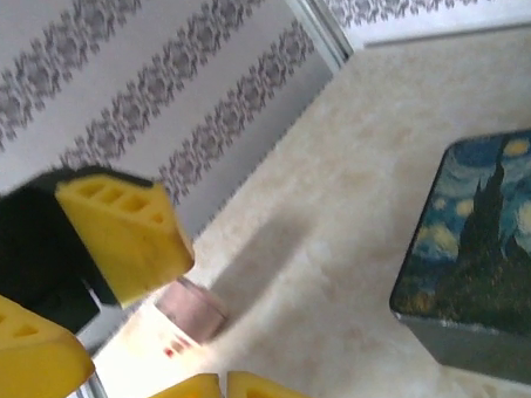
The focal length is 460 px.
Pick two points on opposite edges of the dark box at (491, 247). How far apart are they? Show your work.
Physical size ≈ 18.9 cm
Endpoints: (491, 136), (491, 375)
Size in pixels = 375 − 136 = 239 px
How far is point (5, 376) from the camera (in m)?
0.115
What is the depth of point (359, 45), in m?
0.831
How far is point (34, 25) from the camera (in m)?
0.641
